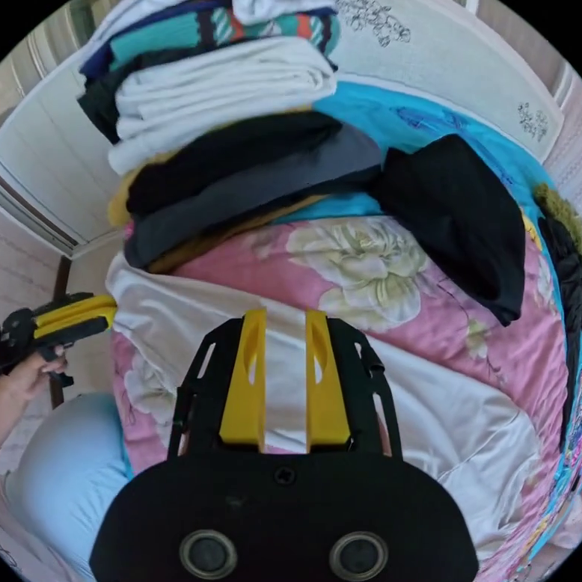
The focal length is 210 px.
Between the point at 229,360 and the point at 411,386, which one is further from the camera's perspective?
the point at 411,386

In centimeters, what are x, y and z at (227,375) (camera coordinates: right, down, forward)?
(-2.5, 3.2, 7.5)

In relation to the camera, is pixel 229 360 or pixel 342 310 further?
pixel 342 310

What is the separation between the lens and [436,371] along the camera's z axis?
0.200 meters

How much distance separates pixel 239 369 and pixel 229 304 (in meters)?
0.140

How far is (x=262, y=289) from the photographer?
0.717ft

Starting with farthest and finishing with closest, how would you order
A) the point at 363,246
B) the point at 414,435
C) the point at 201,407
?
the point at 363,246 > the point at 414,435 > the point at 201,407

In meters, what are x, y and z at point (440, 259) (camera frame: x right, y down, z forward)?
(0.204, -0.046, 0.244)

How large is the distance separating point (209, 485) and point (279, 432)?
155 mm

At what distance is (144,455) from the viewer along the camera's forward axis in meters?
0.165

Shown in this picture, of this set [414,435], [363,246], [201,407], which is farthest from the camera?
[363,246]

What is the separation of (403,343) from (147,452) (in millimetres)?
326

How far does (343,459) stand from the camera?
0.043m

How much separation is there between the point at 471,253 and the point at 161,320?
14.93 inches

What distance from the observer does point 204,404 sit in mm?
63

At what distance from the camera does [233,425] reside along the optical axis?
0.187ft

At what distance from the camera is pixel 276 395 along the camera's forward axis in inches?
7.01

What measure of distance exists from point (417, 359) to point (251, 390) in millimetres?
209

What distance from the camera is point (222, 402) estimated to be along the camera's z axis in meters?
0.064

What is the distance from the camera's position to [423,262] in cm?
25.3

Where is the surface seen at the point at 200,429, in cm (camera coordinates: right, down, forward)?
(-2.9, 4.4, 5.5)

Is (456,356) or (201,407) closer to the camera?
(201,407)

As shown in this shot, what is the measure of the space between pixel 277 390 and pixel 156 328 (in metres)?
0.152
